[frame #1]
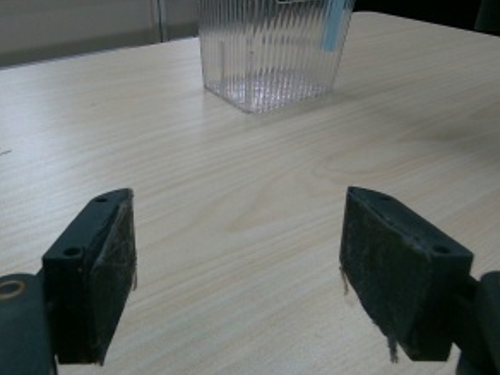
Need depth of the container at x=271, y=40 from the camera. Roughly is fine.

28 cm

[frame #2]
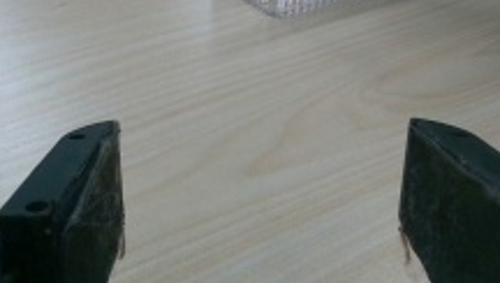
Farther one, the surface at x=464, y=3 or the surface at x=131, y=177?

The surface at x=464, y=3

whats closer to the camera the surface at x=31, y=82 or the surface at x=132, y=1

The surface at x=31, y=82

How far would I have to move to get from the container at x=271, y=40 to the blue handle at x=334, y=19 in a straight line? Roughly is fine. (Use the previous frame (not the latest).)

6 cm

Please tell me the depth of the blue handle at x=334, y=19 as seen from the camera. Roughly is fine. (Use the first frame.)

30 cm

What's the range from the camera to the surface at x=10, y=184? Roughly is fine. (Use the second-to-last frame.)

21 cm

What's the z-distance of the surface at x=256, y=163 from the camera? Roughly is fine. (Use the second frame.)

20 cm

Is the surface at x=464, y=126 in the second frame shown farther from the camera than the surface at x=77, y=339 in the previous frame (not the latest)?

Yes

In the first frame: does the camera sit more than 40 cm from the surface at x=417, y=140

No

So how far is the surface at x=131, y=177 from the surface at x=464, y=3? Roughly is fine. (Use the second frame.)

26 cm

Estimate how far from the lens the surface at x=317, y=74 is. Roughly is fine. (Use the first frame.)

33 cm

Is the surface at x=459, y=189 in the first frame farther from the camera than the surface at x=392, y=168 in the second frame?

Yes

